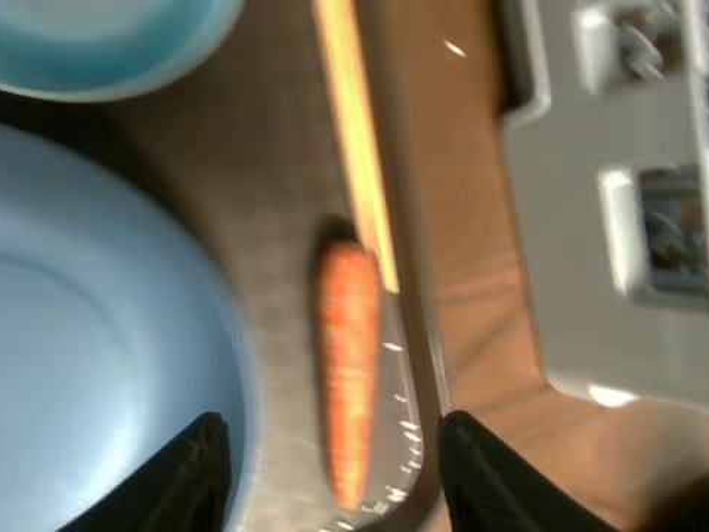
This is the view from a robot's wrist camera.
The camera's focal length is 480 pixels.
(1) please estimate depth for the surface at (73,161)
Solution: About 0.18 m
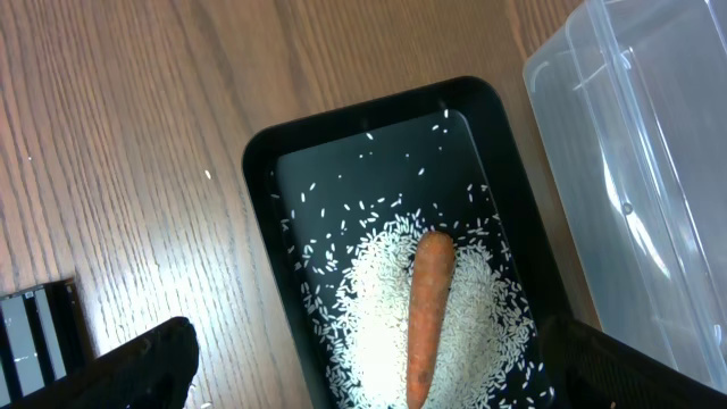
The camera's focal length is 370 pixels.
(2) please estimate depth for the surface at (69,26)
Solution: About 0.27 m
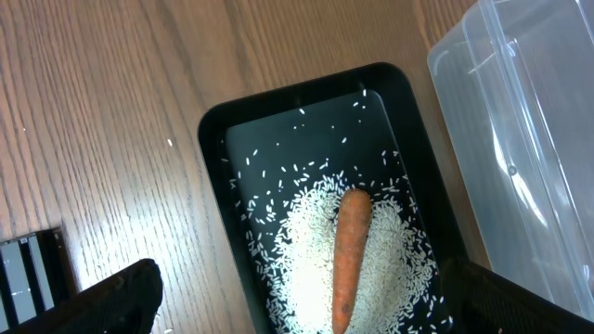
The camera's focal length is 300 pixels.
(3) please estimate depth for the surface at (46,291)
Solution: About 0.23 m
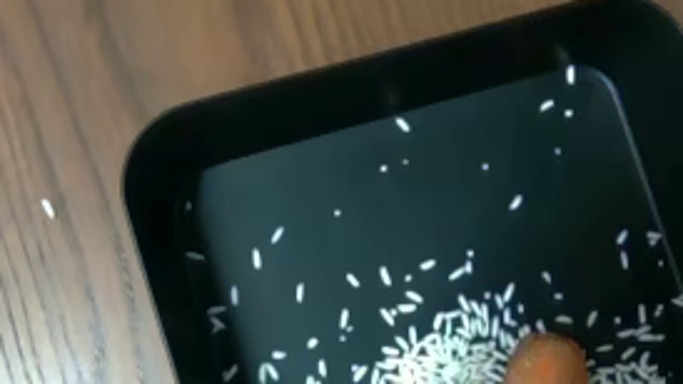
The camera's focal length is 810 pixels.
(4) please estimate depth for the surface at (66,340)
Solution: About 0.27 m
